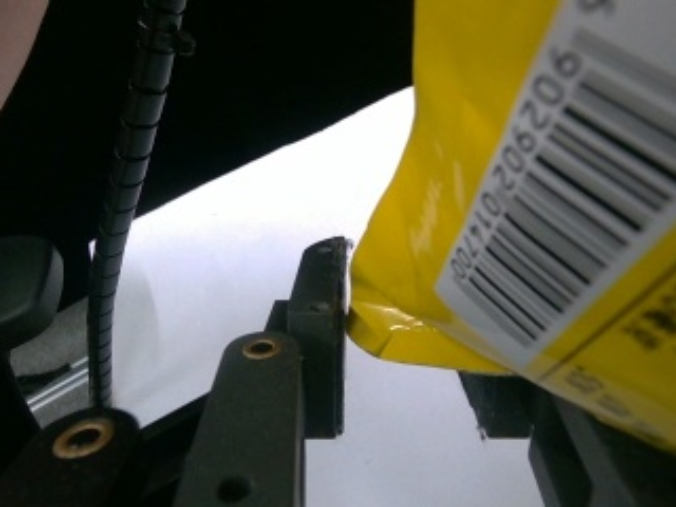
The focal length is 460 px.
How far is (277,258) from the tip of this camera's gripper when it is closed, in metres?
0.207

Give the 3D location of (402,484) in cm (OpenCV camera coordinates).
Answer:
(2.7, 9.8, 19.3)

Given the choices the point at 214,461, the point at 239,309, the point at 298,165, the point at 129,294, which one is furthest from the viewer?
the point at 298,165

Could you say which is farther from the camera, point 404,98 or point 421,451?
point 404,98

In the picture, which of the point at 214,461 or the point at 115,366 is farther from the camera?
the point at 115,366

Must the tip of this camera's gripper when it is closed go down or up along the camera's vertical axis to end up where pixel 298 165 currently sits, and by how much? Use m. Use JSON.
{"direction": "up", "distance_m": 0.079}

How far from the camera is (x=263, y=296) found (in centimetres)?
29.0

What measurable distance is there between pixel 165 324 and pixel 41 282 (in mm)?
72

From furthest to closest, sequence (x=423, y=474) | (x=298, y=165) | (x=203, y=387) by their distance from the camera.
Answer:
(x=298, y=165) > (x=203, y=387) > (x=423, y=474)

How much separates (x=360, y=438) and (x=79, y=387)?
3.856ft

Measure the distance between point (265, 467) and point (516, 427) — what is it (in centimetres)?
5.2

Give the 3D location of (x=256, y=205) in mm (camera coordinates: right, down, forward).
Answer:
(-62, -37, 359)

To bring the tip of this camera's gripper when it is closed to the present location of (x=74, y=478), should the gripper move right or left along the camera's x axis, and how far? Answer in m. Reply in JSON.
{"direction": "left", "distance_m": 0.045}

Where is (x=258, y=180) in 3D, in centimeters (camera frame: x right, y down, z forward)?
(-6.5, -6.0, 38.2)

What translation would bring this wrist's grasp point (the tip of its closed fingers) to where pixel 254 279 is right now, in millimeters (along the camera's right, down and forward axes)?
(-68, 11, 191)

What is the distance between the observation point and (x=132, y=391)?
26.6 cm

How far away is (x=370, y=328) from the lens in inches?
3.41

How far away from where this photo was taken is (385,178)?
34.1 centimetres

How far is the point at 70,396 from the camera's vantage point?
1.150 meters

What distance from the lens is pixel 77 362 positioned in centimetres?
121.3

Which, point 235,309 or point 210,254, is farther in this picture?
point 210,254

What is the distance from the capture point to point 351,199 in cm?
33.4

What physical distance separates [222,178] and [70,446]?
355mm

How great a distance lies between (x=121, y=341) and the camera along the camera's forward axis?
29.7 cm

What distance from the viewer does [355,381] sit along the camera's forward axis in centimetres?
23.2

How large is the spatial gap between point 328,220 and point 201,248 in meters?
0.096
